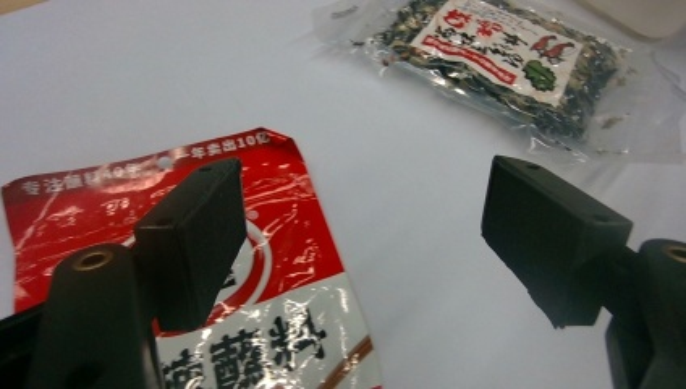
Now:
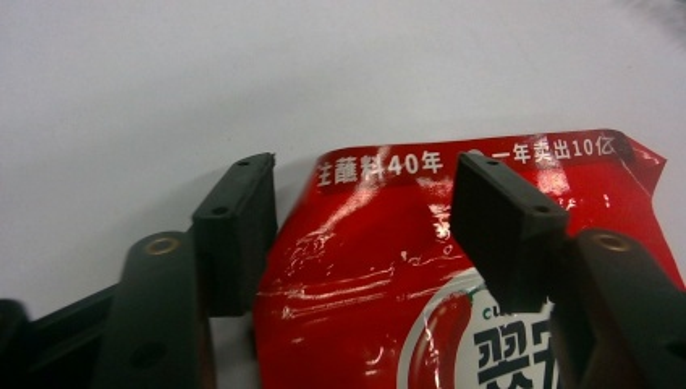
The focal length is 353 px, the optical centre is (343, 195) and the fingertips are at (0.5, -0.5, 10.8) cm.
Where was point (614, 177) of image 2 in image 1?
[273, 155]
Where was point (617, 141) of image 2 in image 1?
[266, 133]
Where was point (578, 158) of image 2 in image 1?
[242, 148]
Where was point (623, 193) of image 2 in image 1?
[282, 162]
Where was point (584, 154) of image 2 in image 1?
[247, 145]
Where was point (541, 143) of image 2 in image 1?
[213, 144]
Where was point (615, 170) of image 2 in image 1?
[273, 151]
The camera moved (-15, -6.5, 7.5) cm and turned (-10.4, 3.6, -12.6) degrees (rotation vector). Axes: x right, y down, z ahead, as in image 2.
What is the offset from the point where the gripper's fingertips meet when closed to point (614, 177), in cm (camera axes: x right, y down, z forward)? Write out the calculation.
Same point in image 1: (273, 155)
Lens distortion: small
Corrected for the turn = (273, 155) rotated by (10.4, -3.6, 12.6) degrees = (265, 69)
Disparity in x = 265 - 614 = -349 px
Pixels from centre = 265 - 343 = -78 px
Depth = (focal length * move right - pixels from centre * move ahead) / disparity = (353 * (-15) - (-78) * 7.5) / (-349) = (-5295 - (-585)) / (-349) = -4710 / (-349) = 13.5 cm
Right of the camera = (x - centre x) * depth / focal length = (614 - 343) * 13.5 / 353 = 10.4 cm
Down from the camera = (y - centre y) * depth / focal length = (177 - 195) * 13.5 / 353 = -0.7 cm
From the fingertips = (right, down, depth) - fingertips = (10.4, -0.7, 13.5) - (0.5, -0.5, 10.8) = (9.9, -0.2, 2.7) cm
Between the fingers? no
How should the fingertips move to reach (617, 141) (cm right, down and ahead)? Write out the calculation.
Same point in image 1: (266, 133)
Lens distortion: small
Corrected for the turn = (266, 133) rotated by (10.4, -3.6, 12.6) degrees = (262, 44)
Disparity in x = 262 - 617 = -355 px
Pixels from centre = 262 - 343 = -81 px
Depth = (focal length * move right - pixels from centre * move ahead) / disparity = (353 * (-15) - (-81) * 7.5) / (-355) = (-5295 - (-607.5)) / (-355) = -4687.5 / (-355) = 13.2 cm
Right of the camera: about 10.4 cm
Down from the camera: about -2.0 cm
From the fingertips = (right, down, depth) - fingertips = (10.4, -2.0, 13.2) - (0.5, -0.5, 10.8) = (9.9, -1.5, 2.4) cm
Between the fingers? no
